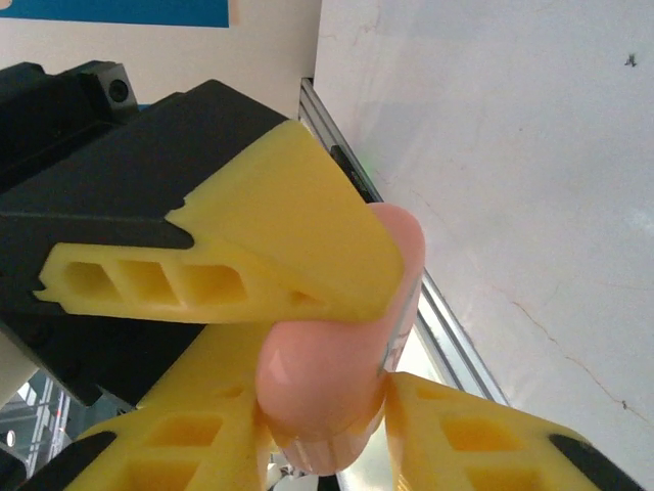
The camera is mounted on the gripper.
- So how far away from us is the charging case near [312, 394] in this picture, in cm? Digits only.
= 7.0
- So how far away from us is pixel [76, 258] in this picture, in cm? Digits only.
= 6.6
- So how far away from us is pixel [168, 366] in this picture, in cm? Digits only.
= 11.8
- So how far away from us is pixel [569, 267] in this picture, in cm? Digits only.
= 22.5
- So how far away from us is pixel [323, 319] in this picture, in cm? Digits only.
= 6.9
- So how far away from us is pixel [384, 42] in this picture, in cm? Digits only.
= 40.8
